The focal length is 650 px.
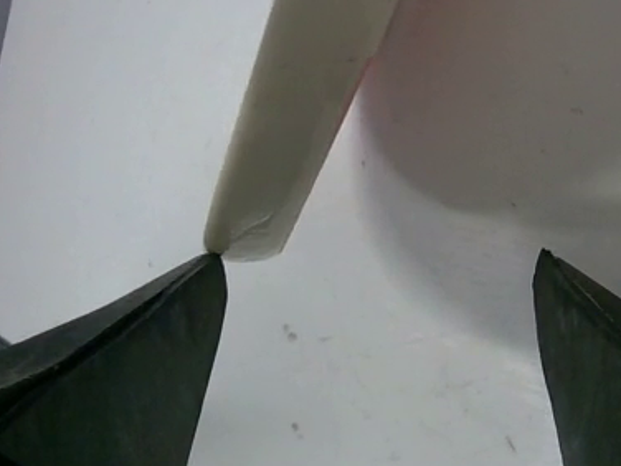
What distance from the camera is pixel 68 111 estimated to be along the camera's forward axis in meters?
0.471

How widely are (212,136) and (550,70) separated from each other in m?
0.191

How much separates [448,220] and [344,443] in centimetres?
10.2

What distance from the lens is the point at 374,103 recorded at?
0.275 meters

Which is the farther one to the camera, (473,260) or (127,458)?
(473,260)

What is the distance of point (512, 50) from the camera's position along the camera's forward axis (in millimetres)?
229

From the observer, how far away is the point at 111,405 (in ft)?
0.330

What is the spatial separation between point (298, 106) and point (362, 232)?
0.536 feet

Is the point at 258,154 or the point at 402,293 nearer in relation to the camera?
the point at 258,154

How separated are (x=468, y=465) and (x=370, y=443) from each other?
45 millimetres

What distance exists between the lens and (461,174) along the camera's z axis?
0.241 metres

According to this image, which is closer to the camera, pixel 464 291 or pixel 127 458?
pixel 127 458

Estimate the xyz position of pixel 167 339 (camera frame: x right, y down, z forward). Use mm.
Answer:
(-25, 19, 121)

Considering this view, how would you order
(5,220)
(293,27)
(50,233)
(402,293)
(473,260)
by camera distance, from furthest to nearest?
1. (5,220)
2. (50,233)
3. (402,293)
4. (473,260)
5. (293,27)

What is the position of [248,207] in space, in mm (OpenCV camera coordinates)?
(-12, -5, 127)

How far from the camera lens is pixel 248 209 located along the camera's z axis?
12.7 centimetres

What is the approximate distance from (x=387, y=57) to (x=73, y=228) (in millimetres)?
266

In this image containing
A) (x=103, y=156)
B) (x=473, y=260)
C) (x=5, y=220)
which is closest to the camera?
(x=473, y=260)

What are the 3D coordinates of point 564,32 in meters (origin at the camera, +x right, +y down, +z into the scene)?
(0.089, -0.071, 0.215)

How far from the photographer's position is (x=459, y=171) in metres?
0.242

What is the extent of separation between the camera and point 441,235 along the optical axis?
24.5cm

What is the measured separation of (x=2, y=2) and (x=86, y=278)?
311 mm

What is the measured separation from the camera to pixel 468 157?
9.42 inches
